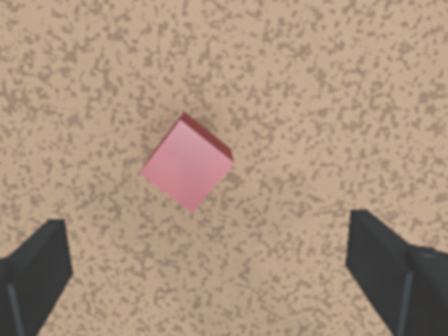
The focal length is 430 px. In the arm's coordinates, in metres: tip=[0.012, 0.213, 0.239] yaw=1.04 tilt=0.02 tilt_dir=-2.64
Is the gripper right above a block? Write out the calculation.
Block: pixel (189, 162)
Where the gripper would land: (209, 145)
Error right in the image ≈ -0.014 m
Error up in the image ≈ -0.010 m
Image right, in the arm's axes = (cos(yaw), sin(yaw)) = (cos(1.04), sin(1.04)) = (0.506, 0.862)
Image up, in the arm's axes = (-sin(yaw), cos(yaw)) = (-0.862, 0.506)
Move = error right * image right + error up * image up = -0.014 * (0.506, 0.862) + (-0.010) * (-0.862, 0.506) = (0.002, -0.017) m
Goal = tip + move = (0.012, 0.213) + (0.002, -0.017) = (0.014, 0.196) m
Distance to move = sqrt(0.002^2 + (-0.017)^2) = 0.017 m
Lined up (within 0.02 m)? 0.017 < 0.02, so yes
